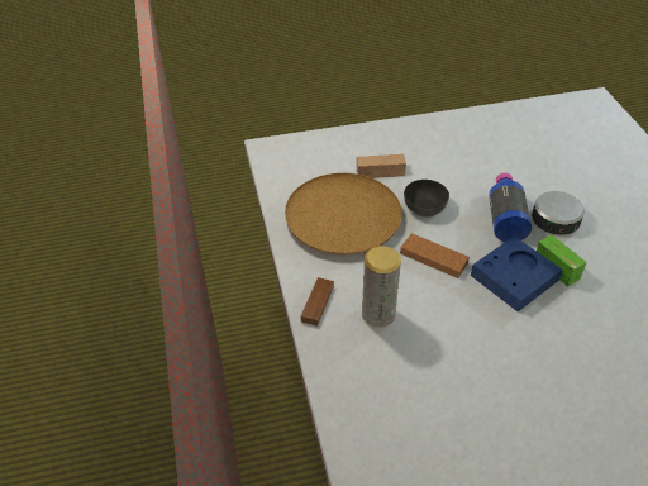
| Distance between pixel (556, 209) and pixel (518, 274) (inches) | 6.7 inches |
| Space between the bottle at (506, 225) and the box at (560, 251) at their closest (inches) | 1.2 inches |
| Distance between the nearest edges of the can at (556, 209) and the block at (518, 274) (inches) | 2.8 inches |
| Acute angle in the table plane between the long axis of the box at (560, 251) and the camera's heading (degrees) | 33° |
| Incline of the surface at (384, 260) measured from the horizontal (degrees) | 0° |
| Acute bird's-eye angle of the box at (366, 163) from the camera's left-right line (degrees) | 5° |
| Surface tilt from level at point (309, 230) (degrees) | 0° |
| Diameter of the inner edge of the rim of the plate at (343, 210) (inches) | 8.1 inches |
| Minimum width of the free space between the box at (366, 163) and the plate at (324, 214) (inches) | 0.4 inches |
